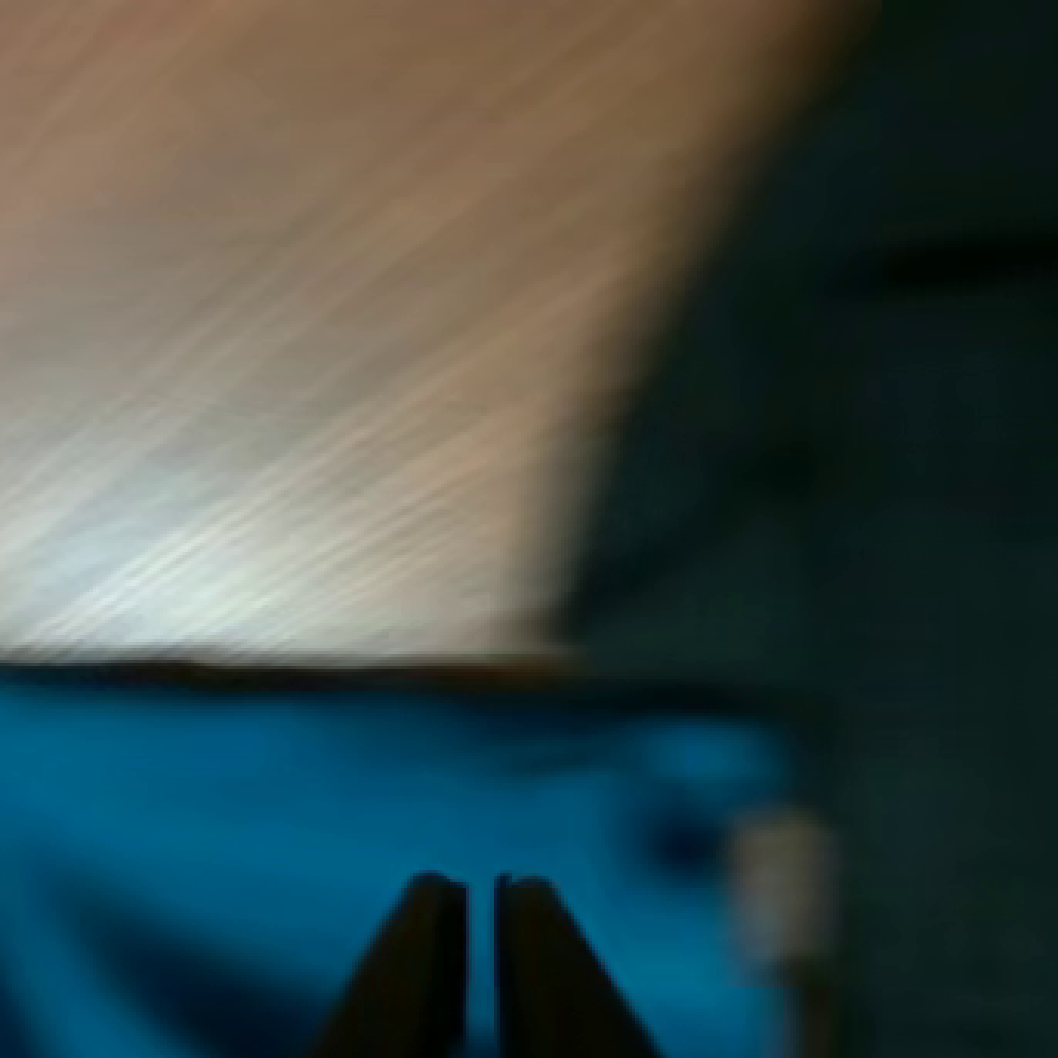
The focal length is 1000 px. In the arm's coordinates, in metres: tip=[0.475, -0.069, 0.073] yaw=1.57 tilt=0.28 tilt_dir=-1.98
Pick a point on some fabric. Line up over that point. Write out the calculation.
Fabric: pixel (1031, 513)
Where the gripper would land: (604, 607)
Offset right in the picture ≈ 0.063 m
Offset up in the picture ≈ 0.022 m
Picture right, in the arm's axes = (cos(yaw), sin(yaw)) = (cos(1.57), sin(1.57)) = (0.001, 1.000)
Picture up, in the arm's axes = (-sin(yaw), cos(yaw)) = (-1.000, 0.001)
Move = offset right · picture right + offset up · picture up = 0.063 · (0.001, 1.000) + 0.022 · (-1.000, 0.001) = (-0.022, 0.063) m
Goal = tip + move = (0.475, -0.069) + (-0.022, 0.063) = (0.453, -0.006) m
Distance to move = √((-0.022)² + 0.063²) = 0.067 m
Lined up to begin with (within 0.02 m)? 0.067 ≥ 0.02, so no
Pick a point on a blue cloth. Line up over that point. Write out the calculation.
Blue cloth: pixel (44, 911)
Where the gripper would land: (604, 607)
Offset right in the picture ≈ -0.133 m
Offset up in the picture ≈ -0.095 m
Picture right, in the arm's axes = (cos(yaw), sin(yaw)) = (cos(1.57), sin(1.57)) = (0.001, 1.000)
Picture up, in the arm's axes = (-sin(yaw), cos(yaw)) = (-1.000, 0.001)
Move = offset right · picture right + offset up · picture up = -0.133 · (0.001, 1.000) + (-0.095) · (-1.000, 0.001) = (0.095, -0.133) m
Goal = tip + move = (0.475, -0.069) + (0.095, -0.133) = (0.570, -0.202) m
Distance to move = √(0.095² + (-0.133)²) = 0.163 m
Lined up to begin with (within 0.02 m)? 0.163 ≥ 0.02, so no
